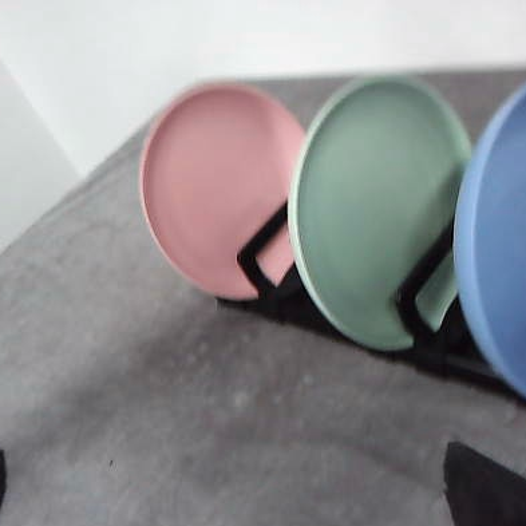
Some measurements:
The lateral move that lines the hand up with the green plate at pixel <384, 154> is 121 millimetres right.
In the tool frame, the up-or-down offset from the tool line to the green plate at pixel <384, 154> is 23 millimetres up.
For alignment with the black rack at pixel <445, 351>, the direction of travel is right.
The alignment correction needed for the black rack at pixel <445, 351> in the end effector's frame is 161 millimetres right and 110 millimetres down.
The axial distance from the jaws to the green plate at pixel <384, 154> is 367 millimetres.
